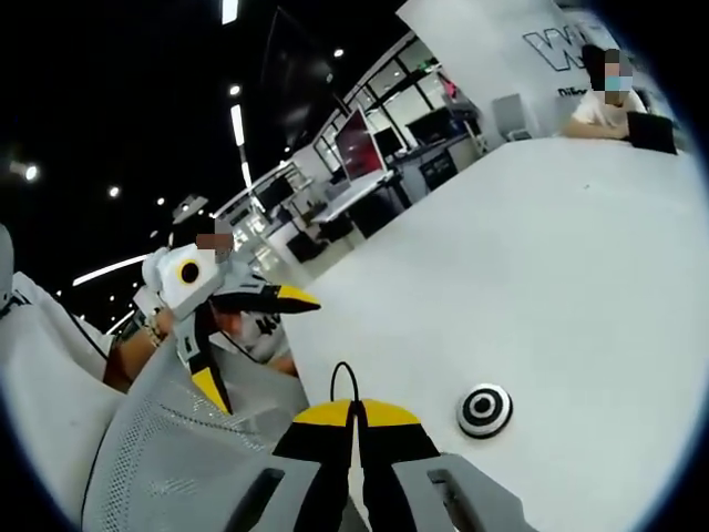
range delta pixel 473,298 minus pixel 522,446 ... 14.9 cm.
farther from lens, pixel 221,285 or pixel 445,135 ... Pixel 445,135.
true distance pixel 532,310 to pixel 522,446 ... 13.5 cm.
